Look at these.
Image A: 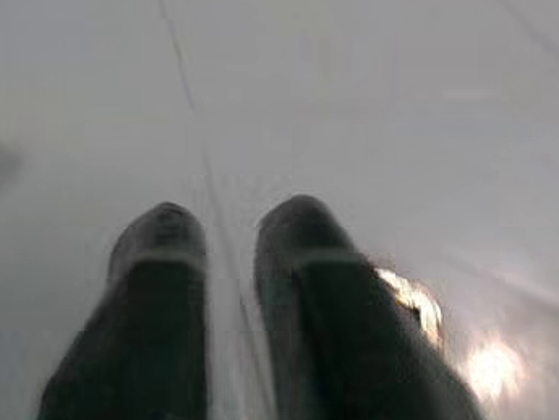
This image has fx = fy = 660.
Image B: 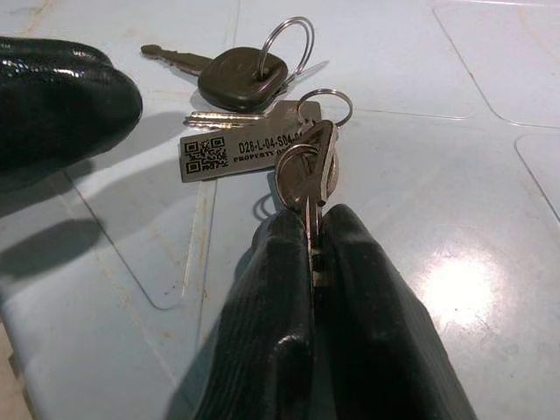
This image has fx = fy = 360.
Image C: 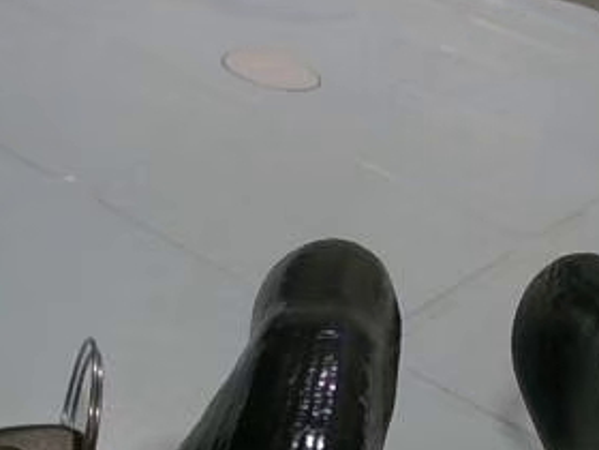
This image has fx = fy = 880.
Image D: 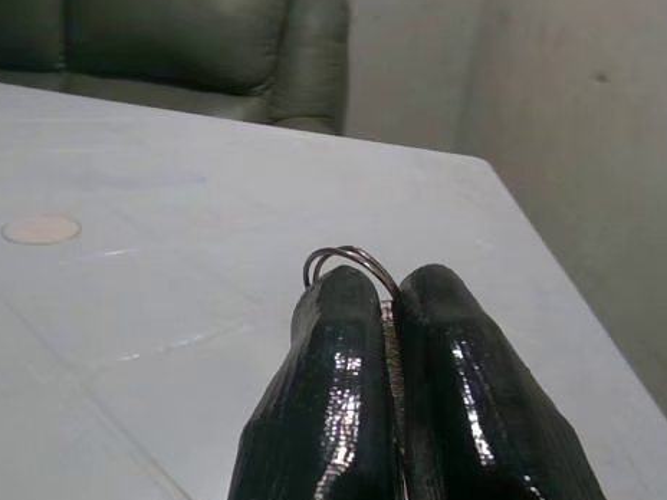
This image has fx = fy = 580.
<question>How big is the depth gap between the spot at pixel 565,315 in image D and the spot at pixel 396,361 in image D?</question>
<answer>29.1 cm</answer>
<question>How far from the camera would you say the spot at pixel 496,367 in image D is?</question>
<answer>6.8 cm</answer>
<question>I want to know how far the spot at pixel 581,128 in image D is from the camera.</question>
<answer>81.2 cm</answer>
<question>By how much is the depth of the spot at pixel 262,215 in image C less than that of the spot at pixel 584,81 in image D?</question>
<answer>52.3 cm</answer>
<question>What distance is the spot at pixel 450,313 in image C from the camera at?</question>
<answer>27.3 cm</answer>
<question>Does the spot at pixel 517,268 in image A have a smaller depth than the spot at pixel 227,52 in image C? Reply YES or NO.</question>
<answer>YES</answer>
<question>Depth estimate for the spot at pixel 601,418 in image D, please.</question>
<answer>28.4 cm</answer>
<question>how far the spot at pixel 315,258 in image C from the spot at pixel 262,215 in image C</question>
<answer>20.9 cm</answer>
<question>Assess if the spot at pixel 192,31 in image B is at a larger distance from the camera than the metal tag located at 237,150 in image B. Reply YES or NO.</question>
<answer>YES</answer>
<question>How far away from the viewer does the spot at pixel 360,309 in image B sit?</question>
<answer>6.5 cm</answer>
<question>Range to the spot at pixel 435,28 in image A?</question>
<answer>20.1 cm</answer>
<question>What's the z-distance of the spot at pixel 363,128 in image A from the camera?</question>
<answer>17.1 cm</answer>
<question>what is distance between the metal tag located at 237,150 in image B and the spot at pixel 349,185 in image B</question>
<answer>4.0 cm</answer>
